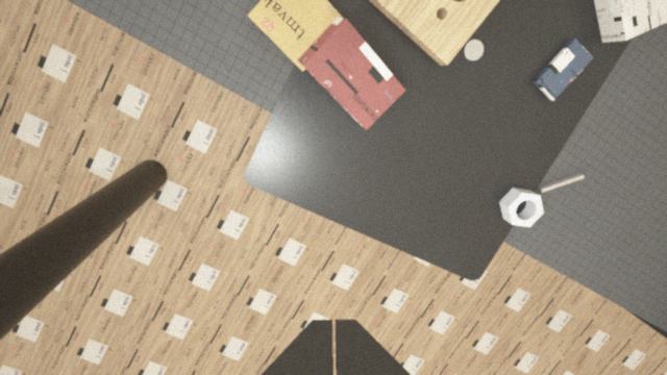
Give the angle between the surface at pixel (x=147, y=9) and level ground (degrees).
0
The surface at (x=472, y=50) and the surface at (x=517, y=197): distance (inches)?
7
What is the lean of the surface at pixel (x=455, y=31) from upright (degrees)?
90
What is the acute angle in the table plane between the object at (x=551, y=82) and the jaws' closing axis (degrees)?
49
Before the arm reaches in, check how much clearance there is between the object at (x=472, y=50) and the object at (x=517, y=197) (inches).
6
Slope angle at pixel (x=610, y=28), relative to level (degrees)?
90
